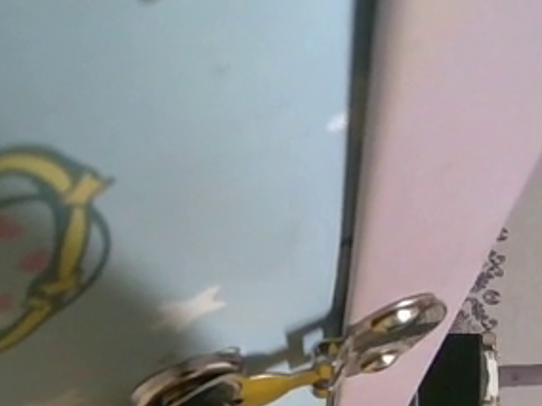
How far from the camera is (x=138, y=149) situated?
0.05m

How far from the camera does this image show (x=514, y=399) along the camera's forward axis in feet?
2.11

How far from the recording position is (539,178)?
0.71 m

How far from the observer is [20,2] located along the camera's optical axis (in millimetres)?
37

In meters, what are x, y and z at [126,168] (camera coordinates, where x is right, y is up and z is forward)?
(-0.009, 0.002, 0.049)

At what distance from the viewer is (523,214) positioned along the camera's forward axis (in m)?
0.70

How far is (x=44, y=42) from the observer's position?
39 mm

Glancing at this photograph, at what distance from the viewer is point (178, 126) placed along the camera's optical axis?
48 millimetres

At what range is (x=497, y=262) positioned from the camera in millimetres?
689

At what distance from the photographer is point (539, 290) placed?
67.6 centimetres
